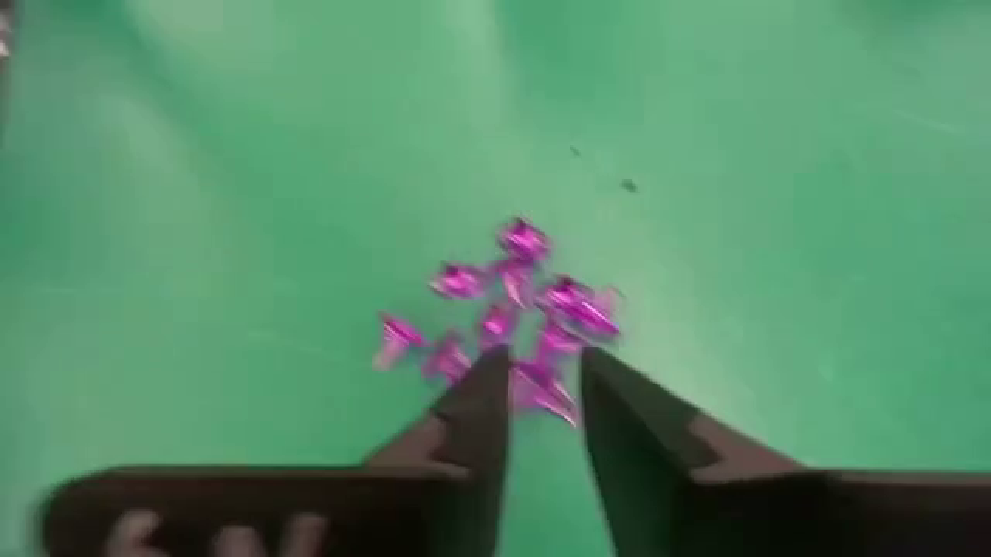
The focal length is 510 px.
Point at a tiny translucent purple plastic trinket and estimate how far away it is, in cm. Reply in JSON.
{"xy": [400, 334], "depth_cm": 20.9}
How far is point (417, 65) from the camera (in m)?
0.27
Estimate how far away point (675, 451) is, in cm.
6.2
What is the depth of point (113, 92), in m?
0.29
